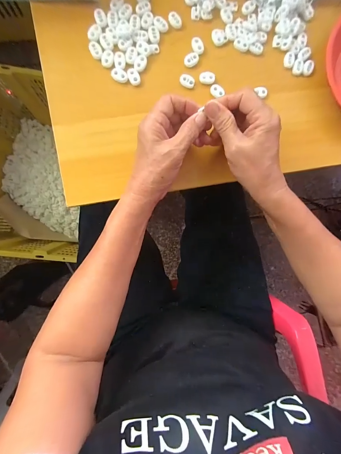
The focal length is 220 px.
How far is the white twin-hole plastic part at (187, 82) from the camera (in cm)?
31.9
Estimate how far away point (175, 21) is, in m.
0.32
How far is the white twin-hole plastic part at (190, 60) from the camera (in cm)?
32.3
